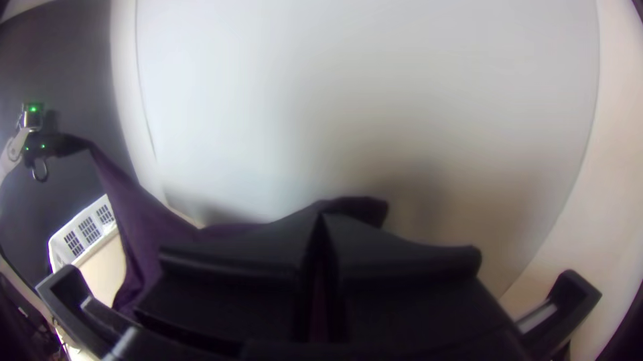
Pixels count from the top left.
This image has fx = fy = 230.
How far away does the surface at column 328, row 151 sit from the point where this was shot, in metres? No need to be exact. About 0.63 m.
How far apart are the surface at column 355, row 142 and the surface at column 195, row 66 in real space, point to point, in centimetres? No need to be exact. About 64 cm.
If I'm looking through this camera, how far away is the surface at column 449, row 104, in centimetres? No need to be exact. About 46 cm.
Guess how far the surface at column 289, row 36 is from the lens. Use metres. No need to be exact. About 0.54 m.
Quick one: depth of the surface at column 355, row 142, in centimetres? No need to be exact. About 59 cm.
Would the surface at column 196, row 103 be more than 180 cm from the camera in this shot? No.
